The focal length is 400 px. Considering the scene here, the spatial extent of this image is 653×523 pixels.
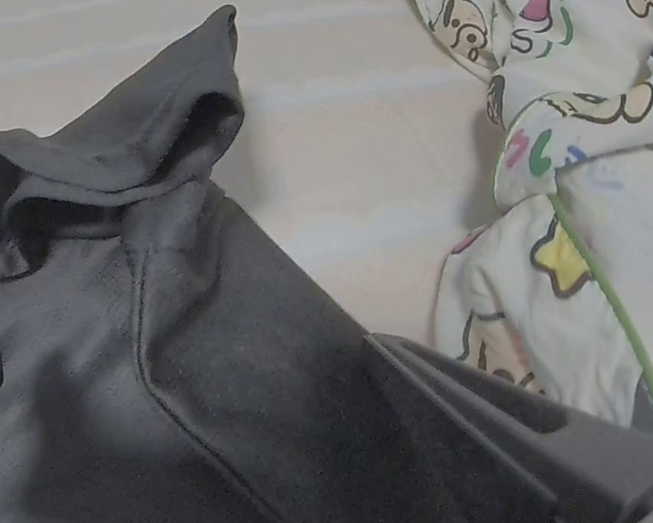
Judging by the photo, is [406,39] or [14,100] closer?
[14,100]

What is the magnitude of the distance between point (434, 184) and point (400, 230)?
0.028m

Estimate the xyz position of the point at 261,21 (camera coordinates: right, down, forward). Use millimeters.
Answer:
(-31, -142, 211)

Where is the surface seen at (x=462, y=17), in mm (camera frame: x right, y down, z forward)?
(81, -121, 193)

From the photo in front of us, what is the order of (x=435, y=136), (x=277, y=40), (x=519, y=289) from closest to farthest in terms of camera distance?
(x=519, y=289)
(x=435, y=136)
(x=277, y=40)

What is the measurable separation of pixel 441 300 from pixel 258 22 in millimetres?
186

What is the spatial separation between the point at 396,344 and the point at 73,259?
93mm

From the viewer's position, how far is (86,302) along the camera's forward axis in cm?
10.2

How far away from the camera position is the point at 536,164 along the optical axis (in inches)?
4.17

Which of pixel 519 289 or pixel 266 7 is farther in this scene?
pixel 266 7

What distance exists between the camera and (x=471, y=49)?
0.199 meters

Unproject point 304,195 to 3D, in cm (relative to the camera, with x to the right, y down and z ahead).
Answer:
(-0.8, -2.4, 15.0)

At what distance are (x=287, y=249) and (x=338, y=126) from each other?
0.217 feet

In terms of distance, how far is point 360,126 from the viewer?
0.173 meters

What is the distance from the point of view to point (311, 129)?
16.8cm

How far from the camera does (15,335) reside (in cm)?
9.3

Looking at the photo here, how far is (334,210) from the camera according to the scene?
14.9 cm

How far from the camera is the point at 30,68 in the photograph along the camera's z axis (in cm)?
16.5

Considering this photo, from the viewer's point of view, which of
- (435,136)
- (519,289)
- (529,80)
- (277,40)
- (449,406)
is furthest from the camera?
(277,40)

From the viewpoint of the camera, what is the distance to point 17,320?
0.094 meters

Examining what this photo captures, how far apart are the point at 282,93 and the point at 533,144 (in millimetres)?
115

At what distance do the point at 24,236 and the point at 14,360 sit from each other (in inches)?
1.50
